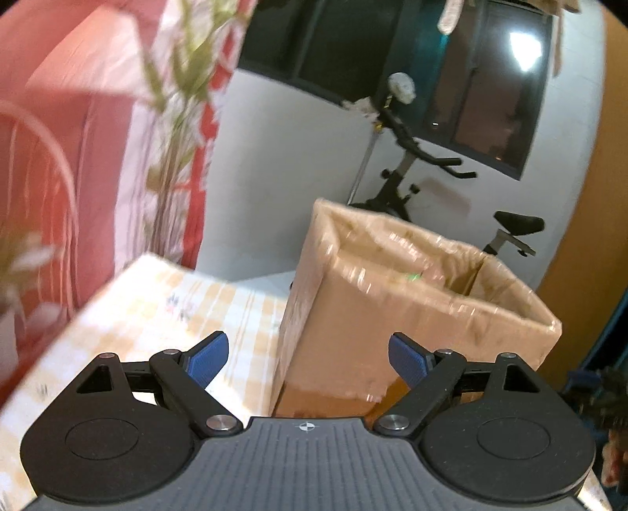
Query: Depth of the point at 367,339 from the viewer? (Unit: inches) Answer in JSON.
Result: {"answer_in": 8.8}
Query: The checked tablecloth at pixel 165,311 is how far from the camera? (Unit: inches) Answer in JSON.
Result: {"answer_in": 16.3}
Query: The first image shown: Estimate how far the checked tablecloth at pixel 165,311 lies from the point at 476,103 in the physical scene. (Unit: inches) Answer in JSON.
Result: {"answer_in": 69.5}
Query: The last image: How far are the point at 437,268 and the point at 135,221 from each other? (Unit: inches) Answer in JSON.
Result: {"answer_in": 21.6}
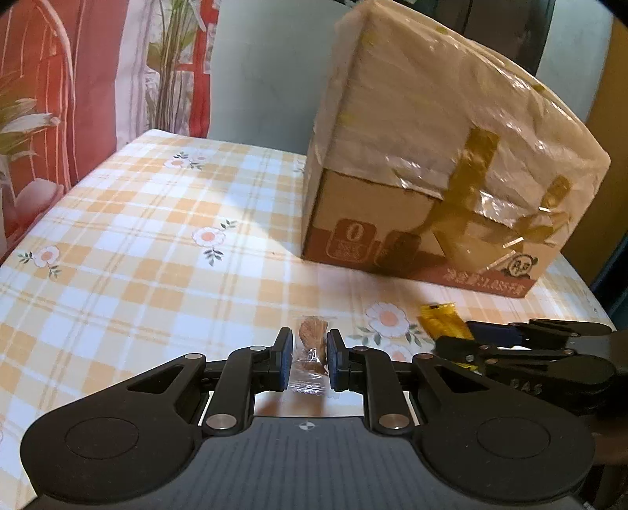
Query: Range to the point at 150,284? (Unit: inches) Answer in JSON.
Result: {"answer_in": 8.1}
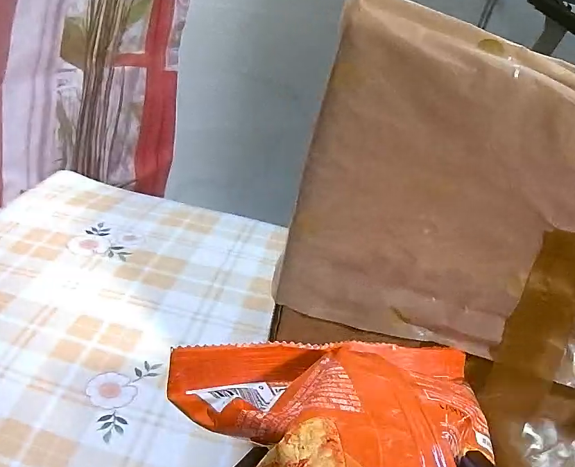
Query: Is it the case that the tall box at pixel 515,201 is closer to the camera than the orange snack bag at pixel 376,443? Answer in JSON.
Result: {"answer": false}
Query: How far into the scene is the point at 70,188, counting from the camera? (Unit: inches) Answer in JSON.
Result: {"answer_in": 20.4}
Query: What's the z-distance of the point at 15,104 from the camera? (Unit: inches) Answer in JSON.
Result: {"answer_in": 18.9}
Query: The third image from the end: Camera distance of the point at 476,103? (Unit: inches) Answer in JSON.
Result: {"answer_in": 50.0}
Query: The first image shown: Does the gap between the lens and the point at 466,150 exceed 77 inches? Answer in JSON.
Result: {"answer": false}
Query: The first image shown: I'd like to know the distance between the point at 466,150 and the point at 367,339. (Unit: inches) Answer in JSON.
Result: {"answer_in": 61.3}
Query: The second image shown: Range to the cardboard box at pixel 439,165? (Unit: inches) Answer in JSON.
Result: {"answer_in": 7.6}
